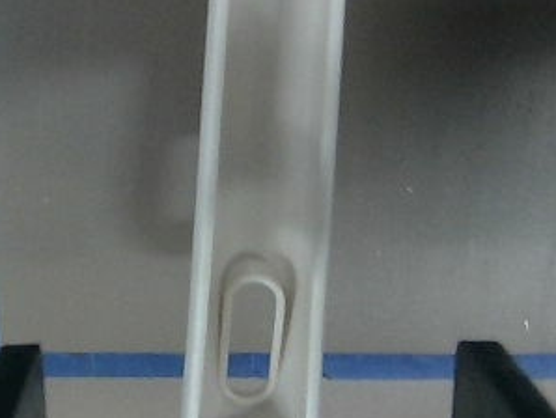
Between the spot at pixel <111, 28> and the spot at pixel <389, 383>, the object deeper in the scene is the spot at pixel <389, 383>.
The distance from the camera to the spot at pixel <426, 66> is 270 mm.
The spot at pixel <306, 96> and the spot at pixel <23, 404> are 99 mm apart.
The camera is separated from the spot at pixel <23, 404> by 127 mm.
From the camera's viewpoint, the closer of the spot at pixel <306, 96> and the spot at pixel <424, 222> is the spot at pixel <306, 96>.
